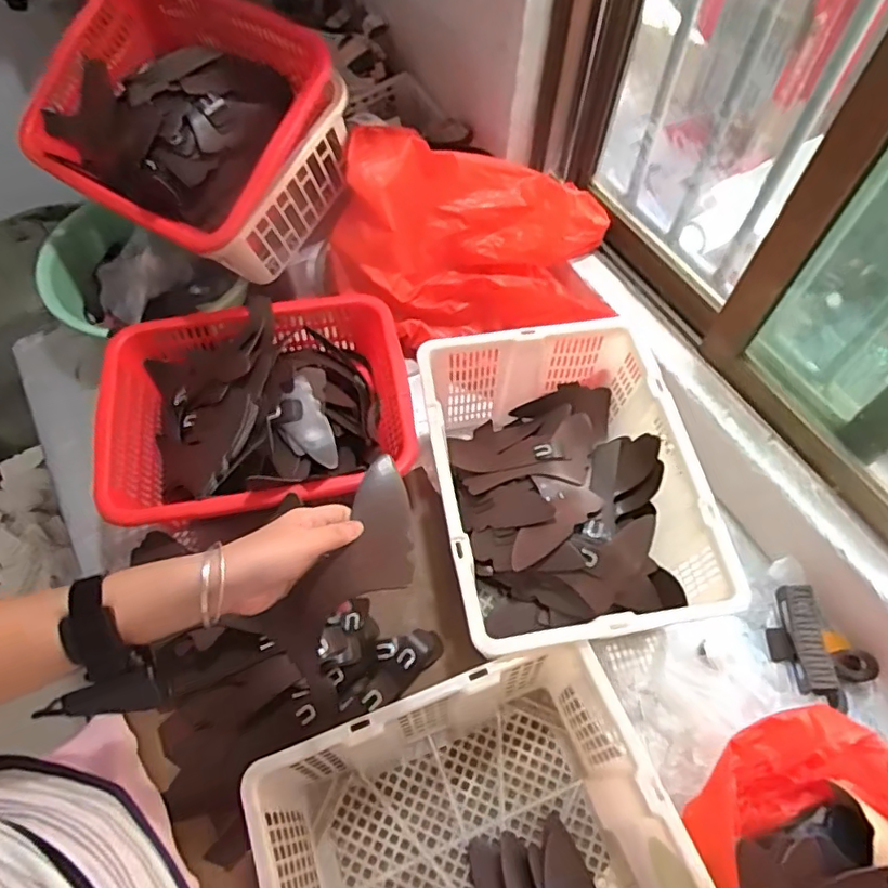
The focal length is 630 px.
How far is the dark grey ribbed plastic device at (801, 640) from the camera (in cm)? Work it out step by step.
Endpoints: (799, 584), (837, 709)
Physical span ≈ 15.7 cm
Span in the image = sqrt((837 - 799)^2 + (709 - 584)^2) = 131 px
Distance from the camera = focal length * physical span / span in the image = 630 * 15.7 / 131 = 75.5 cm
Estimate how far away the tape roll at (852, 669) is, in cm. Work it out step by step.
Endpoints: (834, 667), (879, 667)
Physical span ≈ 5.5 cm
Span in the image = 879 - 834 = 45 px
Distance from the camera = focal length * physical span / span in the image = 630 * 5.5 / 45 = 77.0 cm
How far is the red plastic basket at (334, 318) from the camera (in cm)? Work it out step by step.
Endpoints: (93, 441), (409, 385)
Physical span ≈ 43.2 cm
Span in the image = sqrt((409 - 93)^2 + (441 - 385)^2) = 321 px
Distance from the camera = focal length * physical span / span in the image = 630 * 43.2 / 321 = 84.8 cm
